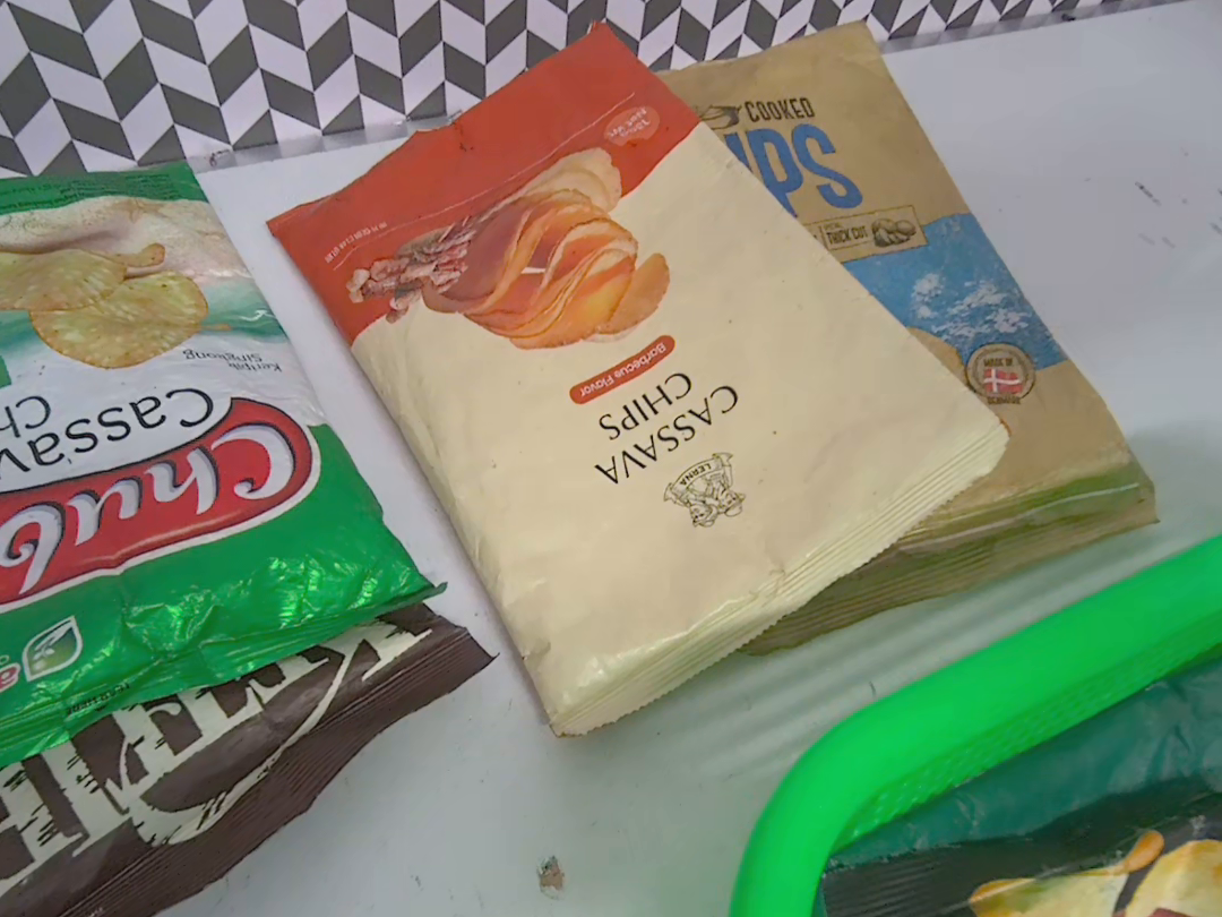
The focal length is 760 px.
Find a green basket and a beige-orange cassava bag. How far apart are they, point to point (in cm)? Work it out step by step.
Green basket: at (991, 706), depth: about 20.0 cm
Beige-orange cassava bag: at (681, 428), depth: about 30.9 cm
Offset in the image plane: about 10.6 cm
Depth offset = 30.9 - 20.0 = 10.9 cm
Distance = sqrt(offset in the image plane^2 + depth offset^2) = sqrt(10.6^2 + 10.9^2) = 15.2 cm
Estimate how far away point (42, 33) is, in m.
0.358
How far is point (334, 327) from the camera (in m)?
0.370
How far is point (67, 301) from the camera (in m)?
0.325
